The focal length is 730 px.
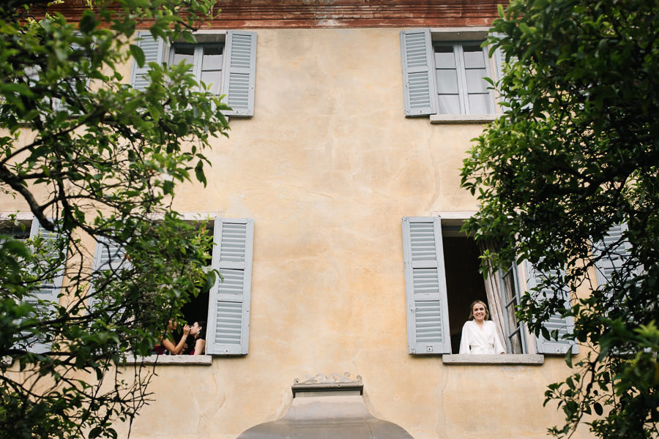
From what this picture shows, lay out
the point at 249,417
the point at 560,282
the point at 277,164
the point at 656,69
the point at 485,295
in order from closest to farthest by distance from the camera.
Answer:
the point at 656,69 < the point at 560,282 < the point at 249,417 < the point at 277,164 < the point at 485,295

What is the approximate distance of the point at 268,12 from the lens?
10.0 metres

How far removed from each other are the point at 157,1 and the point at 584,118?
3188mm

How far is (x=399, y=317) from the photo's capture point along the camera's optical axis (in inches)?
318

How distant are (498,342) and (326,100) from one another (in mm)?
3709

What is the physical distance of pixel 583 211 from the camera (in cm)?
561

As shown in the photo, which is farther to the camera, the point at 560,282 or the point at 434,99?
the point at 434,99

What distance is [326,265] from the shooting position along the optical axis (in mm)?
8367

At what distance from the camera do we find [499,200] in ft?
19.0

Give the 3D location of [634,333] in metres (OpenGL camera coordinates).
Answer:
(2.11, -0.79, -5.03)

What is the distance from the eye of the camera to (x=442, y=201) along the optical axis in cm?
873

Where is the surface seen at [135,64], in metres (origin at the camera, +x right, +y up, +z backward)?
(-2.53, 2.03, -9.45)

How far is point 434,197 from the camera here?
8758 mm

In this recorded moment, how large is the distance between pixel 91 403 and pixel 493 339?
4753 millimetres

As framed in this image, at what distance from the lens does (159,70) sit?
14.4 ft

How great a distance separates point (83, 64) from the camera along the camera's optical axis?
418 cm

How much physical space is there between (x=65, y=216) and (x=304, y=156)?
4520mm

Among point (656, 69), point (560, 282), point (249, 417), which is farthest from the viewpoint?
point (249, 417)

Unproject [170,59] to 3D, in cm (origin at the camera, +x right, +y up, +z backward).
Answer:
(-220, 222, -1006)

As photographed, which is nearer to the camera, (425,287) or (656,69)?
(656,69)

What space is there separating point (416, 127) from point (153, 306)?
16.3 ft

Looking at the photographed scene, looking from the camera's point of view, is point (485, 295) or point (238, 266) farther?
point (485, 295)

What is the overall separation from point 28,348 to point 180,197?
94.4 inches
